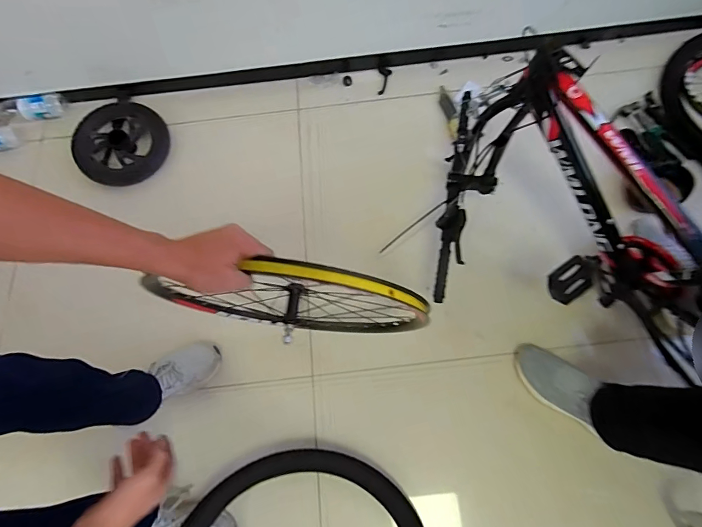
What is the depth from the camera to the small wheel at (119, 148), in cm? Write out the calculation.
Edges: (70, 142), (170, 142)
Real size parallel to the image plane ≈ 29.4 cm
Apparent size = 170 - 70 = 100 px
Focal length ≈ 400 px
Distance = focal length × real size / apparent size = 400 × 29.4 / 100 = 117.6 cm
